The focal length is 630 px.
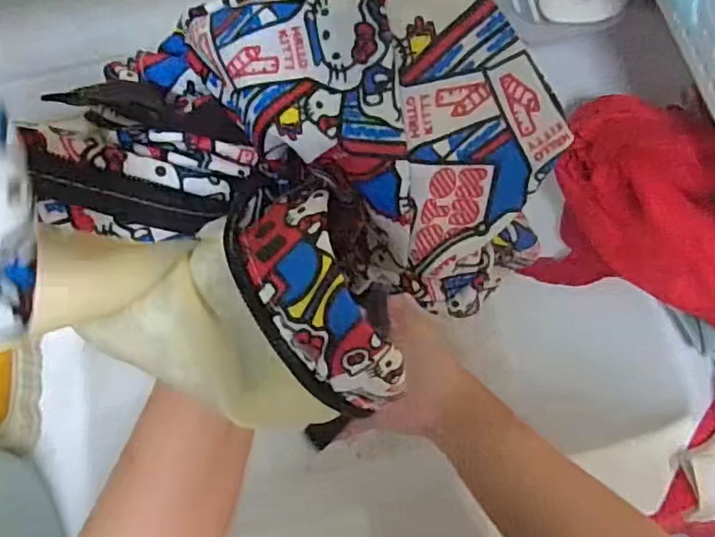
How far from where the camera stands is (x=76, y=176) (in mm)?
219

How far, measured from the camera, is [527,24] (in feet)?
1.751

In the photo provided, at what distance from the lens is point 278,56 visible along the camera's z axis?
210 millimetres

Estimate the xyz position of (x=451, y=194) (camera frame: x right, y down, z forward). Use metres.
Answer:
(0.033, -0.026, 0.213)

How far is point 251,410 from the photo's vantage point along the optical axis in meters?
0.236

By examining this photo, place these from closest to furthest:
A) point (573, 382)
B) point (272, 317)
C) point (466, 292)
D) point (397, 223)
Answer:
1. point (272, 317)
2. point (397, 223)
3. point (466, 292)
4. point (573, 382)

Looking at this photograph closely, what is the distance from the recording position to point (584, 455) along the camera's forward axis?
0.626 meters

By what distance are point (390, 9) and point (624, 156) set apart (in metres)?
0.392

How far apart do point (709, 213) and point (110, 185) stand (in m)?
0.455

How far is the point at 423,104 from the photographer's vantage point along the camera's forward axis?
0.668 ft

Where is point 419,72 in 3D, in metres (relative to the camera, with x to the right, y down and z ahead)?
(0.021, -0.065, 0.203)

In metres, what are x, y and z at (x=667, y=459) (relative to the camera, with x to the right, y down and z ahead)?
(0.275, 0.168, 0.548)

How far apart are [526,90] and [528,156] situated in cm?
2.2

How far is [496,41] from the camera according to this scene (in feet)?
0.658

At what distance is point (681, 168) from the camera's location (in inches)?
19.08

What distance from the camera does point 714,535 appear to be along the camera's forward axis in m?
1.163

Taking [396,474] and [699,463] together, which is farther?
[396,474]

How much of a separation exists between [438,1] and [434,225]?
0.074m

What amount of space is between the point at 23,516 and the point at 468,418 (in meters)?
0.368

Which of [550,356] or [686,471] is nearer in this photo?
[686,471]

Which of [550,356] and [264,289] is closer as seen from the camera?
[264,289]

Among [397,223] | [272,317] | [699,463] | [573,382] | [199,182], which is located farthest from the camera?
[573,382]

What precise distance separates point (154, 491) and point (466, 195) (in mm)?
207
